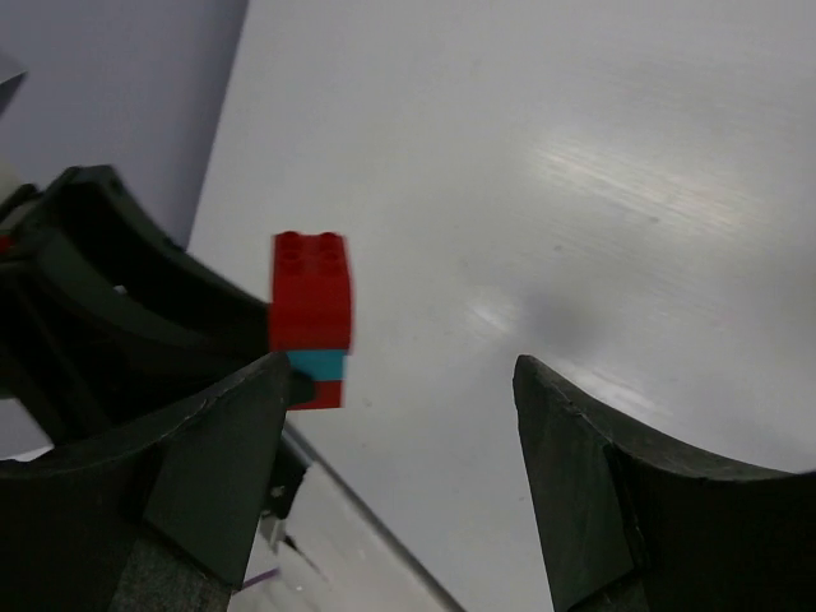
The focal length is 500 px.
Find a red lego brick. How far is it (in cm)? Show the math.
Location: (310, 311)
Edge pixels: (272, 291), (351, 291)
Size in pixels = 351 - 272 = 79 px
Real size: about 3.1 cm
Distance from the camera = focal length * real size / size in pixels = 500 * 3.1 / 79 = 19.6 cm
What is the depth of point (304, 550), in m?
0.509
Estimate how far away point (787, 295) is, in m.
0.257
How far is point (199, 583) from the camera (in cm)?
9.0
